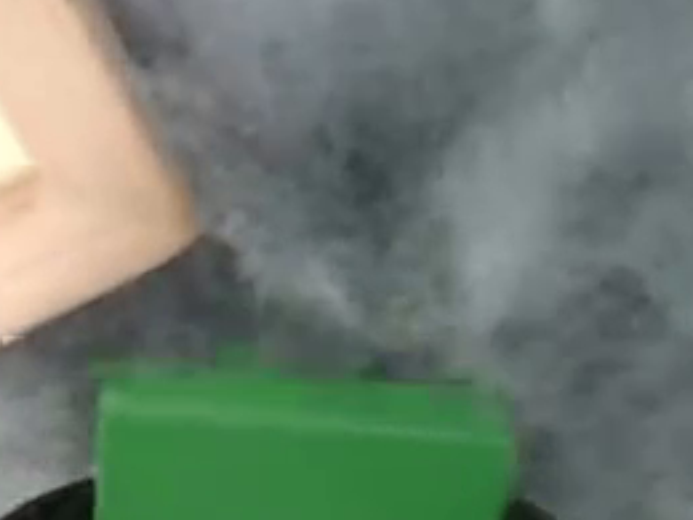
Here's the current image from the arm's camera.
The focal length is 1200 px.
Depth of the spot at [531, 308] from the viewer, in inches? Reply in plain English.
=> The spot at [531, 308] lies at roughly 4.4 inches from the camera.
How far away does the spot at [227, 105] sit from the point where this was shot, in inches? Reply in plain English.
=> The z-distance from the camera to the spot at [227, 105] is 4.2 inches.
How do the spot at [598, 468] and the spot at [35, 9] compare, which is closer to the camera? Reply in plain English.
=> Between the spot at [598, 468] and the spot at [35, 9], the one more in the foreground is the spot at [35, 9].
The spot at [579, 265]: more than 3 inches from the lens or not? Yes or no?
=> yes
Looking at this photo, what's the depth of the spot at [601, 388], in inches? Reply in plain English.
=> The z-distance from the camera to the spot at [601, 388] is 4.6 inches.
For the log: distance between the spot at [227, 105] and the spot at [601, 388], in inches? Reply in plain English.
=> Going straight from the spot at [227, 105] to the spot at [601, 388] covers 1.7 inches.
